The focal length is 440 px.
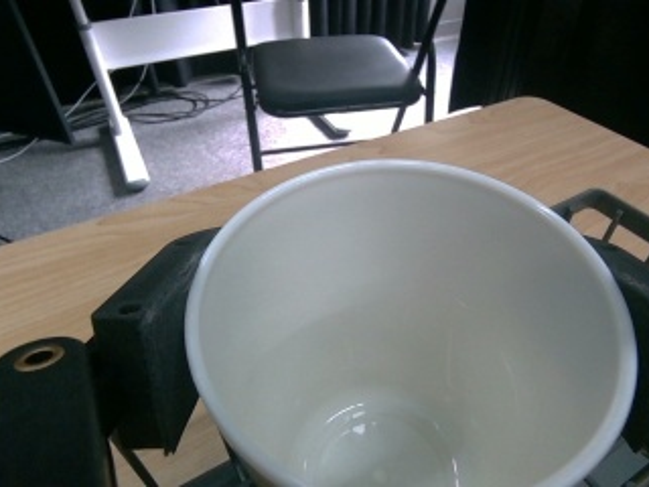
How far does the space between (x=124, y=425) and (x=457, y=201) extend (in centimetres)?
7.2

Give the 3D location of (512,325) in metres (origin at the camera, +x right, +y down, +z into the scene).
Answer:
(0.038, 0.017, 0.087)

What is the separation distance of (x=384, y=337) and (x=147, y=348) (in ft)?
0.194

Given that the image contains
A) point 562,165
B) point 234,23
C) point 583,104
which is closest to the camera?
point 562,165

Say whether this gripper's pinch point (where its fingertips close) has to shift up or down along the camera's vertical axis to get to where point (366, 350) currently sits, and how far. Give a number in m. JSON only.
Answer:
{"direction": "down", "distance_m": 0.019}

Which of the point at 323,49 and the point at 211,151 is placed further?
the point at 211,151

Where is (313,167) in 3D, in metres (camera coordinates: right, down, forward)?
(-0.009, -0.068, 0.396)

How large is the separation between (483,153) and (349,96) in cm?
56.5

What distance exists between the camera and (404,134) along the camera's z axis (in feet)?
1.419

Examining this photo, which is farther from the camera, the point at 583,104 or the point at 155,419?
the point at 583,104

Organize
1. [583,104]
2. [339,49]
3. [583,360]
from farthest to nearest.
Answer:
[583,104] > [339,49] > [583,360]

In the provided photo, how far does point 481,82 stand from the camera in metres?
1.231

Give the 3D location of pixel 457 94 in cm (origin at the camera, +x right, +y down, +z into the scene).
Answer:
(39.2, -43.9, 127.5)

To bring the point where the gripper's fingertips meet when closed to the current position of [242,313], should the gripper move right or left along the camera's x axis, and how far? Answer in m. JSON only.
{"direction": "left", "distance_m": 0.031}

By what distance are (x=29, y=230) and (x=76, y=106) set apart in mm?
694

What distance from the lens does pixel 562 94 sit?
1.248 m

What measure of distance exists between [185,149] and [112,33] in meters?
0.412

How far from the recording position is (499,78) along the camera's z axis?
1206mm

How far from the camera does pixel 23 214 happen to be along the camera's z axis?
4.402ft

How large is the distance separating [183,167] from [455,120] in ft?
3.970

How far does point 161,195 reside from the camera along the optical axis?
138.5 cm

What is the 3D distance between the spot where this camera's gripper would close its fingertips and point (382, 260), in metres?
0.016

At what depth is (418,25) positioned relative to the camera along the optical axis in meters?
1.973

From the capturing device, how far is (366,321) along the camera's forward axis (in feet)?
0.346

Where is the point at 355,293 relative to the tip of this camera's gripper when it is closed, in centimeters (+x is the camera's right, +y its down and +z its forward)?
(-0.8, 0.4, -1.3)

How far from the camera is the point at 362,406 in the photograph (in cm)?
11.9

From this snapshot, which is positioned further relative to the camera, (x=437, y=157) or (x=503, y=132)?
(x=503, y=132)
